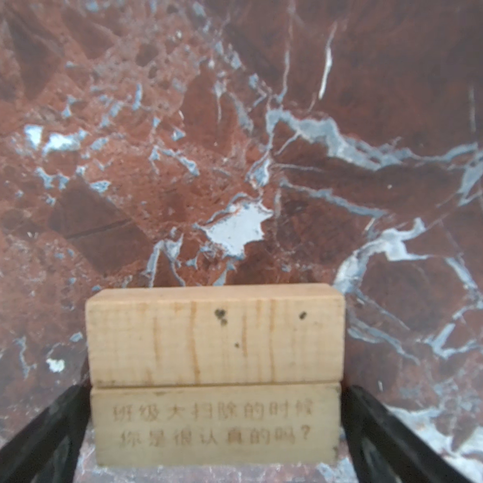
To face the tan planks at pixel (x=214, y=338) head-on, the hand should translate 0.002 m to the right and 0.028 m up.
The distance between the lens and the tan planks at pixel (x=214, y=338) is 0.080 m.
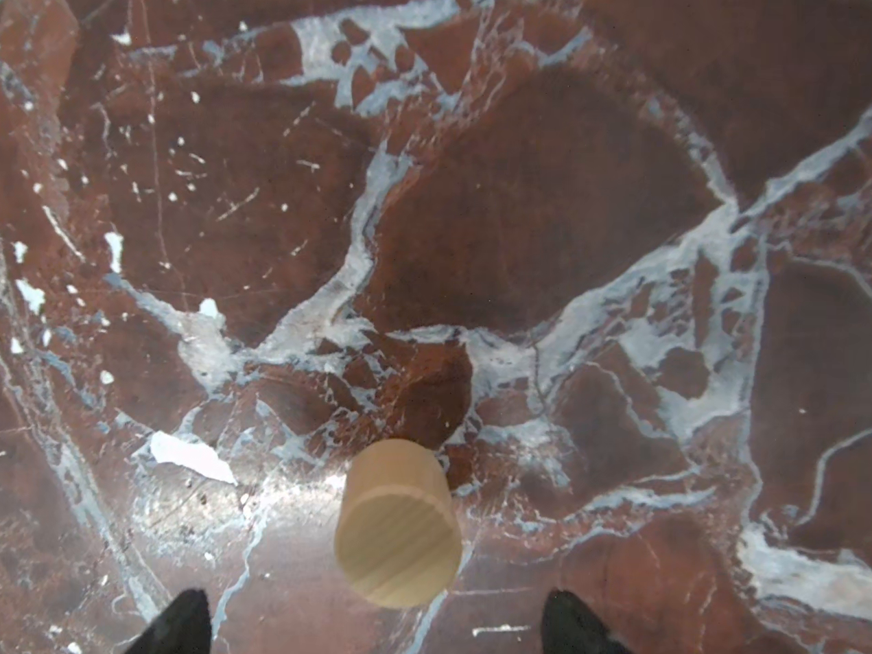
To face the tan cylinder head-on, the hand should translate 0.008 m to the right and 0.005 m up.
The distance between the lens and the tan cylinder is 0.107 m.
